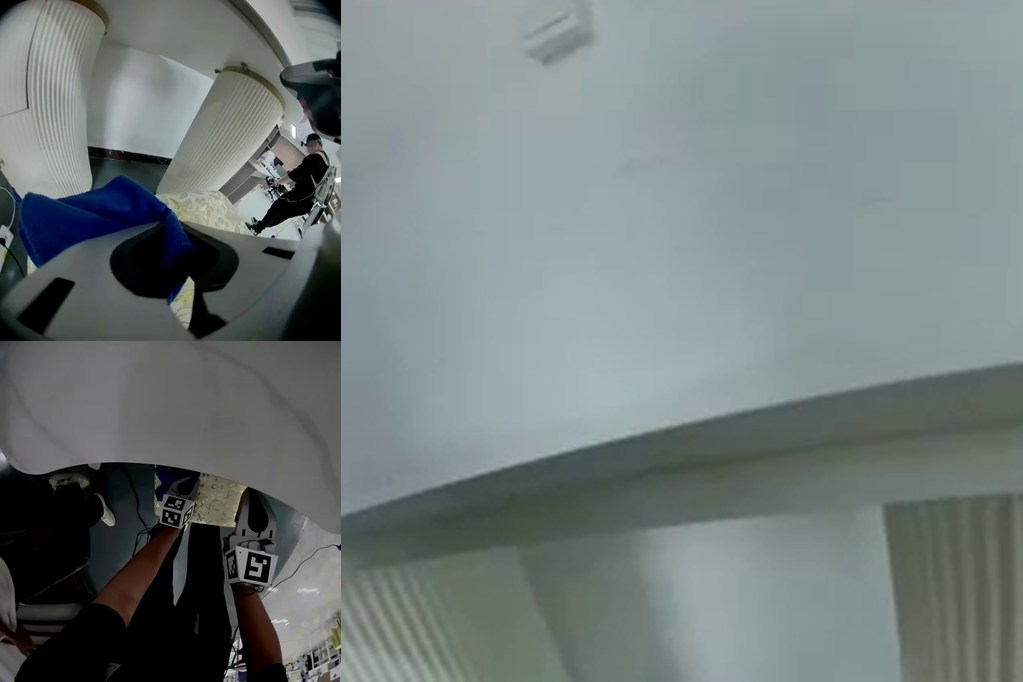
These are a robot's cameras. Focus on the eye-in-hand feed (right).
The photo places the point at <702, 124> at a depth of 66 centimeters.
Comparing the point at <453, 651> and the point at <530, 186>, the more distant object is the point at <530, 186>.
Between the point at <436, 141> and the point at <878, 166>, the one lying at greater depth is the point at <436, 141>.
